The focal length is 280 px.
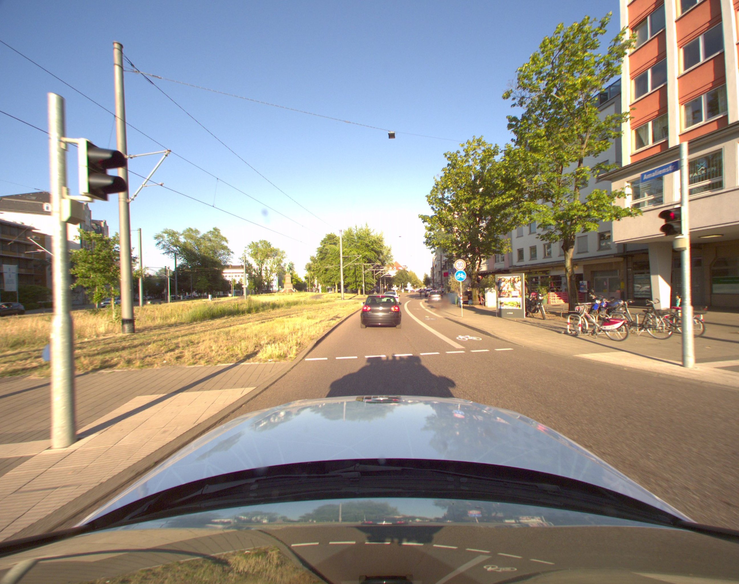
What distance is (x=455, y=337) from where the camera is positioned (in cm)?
949

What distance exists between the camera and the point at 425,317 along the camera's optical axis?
16.7m

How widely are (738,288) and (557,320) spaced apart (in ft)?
42.9

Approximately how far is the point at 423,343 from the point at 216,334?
7047mm

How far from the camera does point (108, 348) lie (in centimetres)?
822

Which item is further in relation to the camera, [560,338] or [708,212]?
[708,212]

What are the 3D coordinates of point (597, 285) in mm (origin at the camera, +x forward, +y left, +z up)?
(24744, -19897, 483)

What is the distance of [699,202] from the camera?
12.8 m

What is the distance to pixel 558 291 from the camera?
94.1 ft

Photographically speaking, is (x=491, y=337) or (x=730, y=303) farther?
(x=730, y=303)

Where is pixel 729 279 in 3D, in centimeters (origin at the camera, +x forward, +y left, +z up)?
(1661, -2131, 63)

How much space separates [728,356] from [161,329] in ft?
62.5

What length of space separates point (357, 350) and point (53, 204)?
594 centimetres

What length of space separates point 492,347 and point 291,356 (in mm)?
5392

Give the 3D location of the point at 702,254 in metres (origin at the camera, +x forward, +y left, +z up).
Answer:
(17.70, -20.96, 2.24)

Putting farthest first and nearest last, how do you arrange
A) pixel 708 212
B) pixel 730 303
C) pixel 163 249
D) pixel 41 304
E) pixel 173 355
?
pixel 163 249
pixel 41 304
pixel 730 303
pixel 708 212
pixel 173 355

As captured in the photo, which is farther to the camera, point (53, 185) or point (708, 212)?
point (708, 212)

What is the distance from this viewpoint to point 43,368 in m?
6.04

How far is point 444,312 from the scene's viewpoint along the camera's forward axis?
19.6m

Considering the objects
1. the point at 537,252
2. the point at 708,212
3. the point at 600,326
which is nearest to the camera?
the point at 600,326

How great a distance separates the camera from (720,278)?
16980 millimetres

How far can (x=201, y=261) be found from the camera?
77.5 meters

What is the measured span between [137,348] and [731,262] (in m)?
31.6
